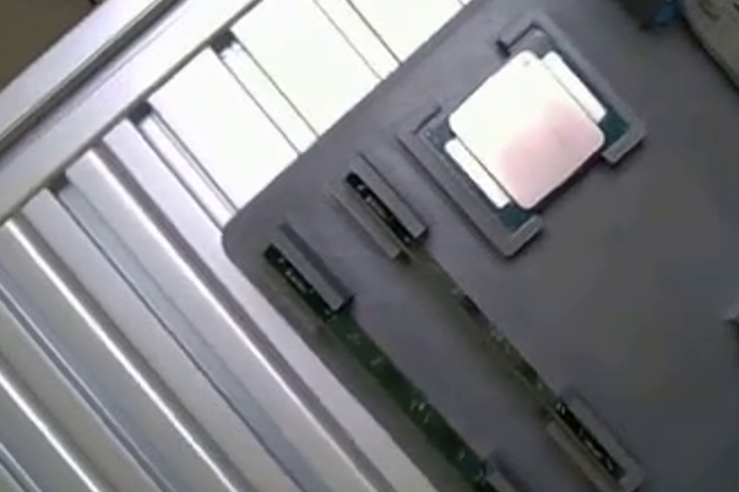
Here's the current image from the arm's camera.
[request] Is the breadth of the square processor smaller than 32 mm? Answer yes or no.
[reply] no
